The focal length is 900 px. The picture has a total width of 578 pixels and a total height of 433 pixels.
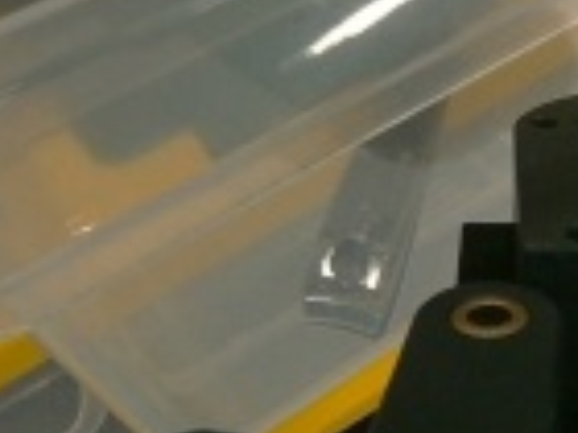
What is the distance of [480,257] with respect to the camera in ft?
0.305

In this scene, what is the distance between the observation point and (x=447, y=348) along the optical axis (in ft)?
0.232

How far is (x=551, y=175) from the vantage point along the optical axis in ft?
0.304

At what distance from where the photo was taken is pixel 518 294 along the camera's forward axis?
0.076 m

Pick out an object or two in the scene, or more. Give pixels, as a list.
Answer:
- clear plastic drawer [258, 43]
